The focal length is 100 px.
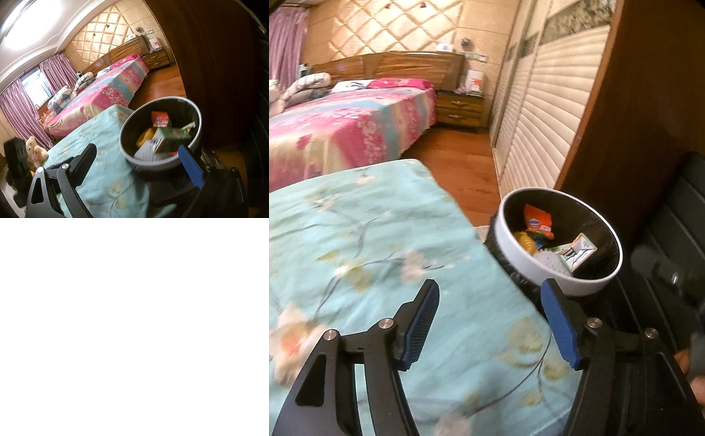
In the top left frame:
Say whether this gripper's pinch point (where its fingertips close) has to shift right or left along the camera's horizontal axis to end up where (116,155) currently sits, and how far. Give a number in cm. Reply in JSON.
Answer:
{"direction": "left", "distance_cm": 4.7}

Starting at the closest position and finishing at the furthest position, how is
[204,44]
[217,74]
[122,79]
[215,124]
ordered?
[204,44], [217,74], [215,124], [122,79]

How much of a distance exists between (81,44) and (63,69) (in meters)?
0.878

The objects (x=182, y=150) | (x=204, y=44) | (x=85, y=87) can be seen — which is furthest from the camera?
(x=85, y=87)

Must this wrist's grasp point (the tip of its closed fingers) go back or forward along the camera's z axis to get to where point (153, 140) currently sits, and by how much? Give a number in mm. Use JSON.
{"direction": "forward", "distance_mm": 62}

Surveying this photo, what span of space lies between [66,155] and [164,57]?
2075 mm

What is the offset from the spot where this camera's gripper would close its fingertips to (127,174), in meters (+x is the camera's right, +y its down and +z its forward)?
(-0.019, 0.076, 0.049)

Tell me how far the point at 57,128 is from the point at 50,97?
1.591m

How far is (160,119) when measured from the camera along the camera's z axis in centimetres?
27.5

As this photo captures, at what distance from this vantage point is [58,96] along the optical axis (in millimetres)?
1329

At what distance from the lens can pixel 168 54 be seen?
178.7 centimetres

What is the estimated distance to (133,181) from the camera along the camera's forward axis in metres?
0.162

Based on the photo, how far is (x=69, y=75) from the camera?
241.2cm

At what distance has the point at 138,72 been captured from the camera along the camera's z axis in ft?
4.958

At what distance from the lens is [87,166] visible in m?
0.077

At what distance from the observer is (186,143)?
7.48 inches

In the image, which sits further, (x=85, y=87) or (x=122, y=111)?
(x=85, y=87)

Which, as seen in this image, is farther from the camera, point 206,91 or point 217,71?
point 206,91

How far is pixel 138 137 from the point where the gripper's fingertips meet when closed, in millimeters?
141

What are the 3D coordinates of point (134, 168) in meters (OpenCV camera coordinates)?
(-0.003, 0.102, 0.185)

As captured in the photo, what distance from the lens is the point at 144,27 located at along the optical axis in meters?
1.554

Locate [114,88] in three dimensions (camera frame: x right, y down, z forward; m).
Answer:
(-0.209, -0.274, 0.959)

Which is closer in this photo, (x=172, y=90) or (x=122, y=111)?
(x=122, y=111)

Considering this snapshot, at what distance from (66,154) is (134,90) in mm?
1059

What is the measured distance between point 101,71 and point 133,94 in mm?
1562

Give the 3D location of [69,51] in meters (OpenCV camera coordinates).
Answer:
(-2.050, -1.997, 2.177)

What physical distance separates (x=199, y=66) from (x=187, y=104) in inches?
6.68
